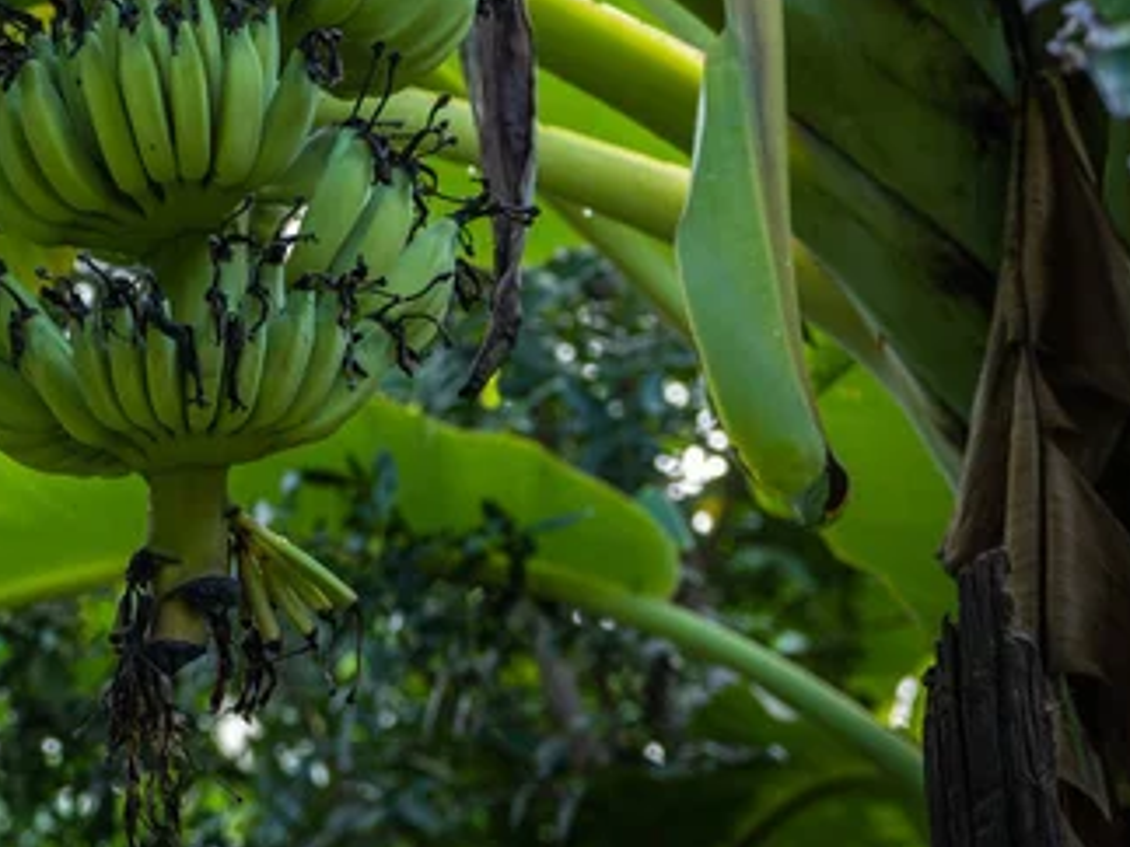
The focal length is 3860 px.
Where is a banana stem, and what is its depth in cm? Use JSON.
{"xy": [187, 547], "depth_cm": 210.2}
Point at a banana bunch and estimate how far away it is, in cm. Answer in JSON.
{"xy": [159, 365], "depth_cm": 210.0}
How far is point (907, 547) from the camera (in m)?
3.611
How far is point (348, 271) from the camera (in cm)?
218.7
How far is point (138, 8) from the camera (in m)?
2.176
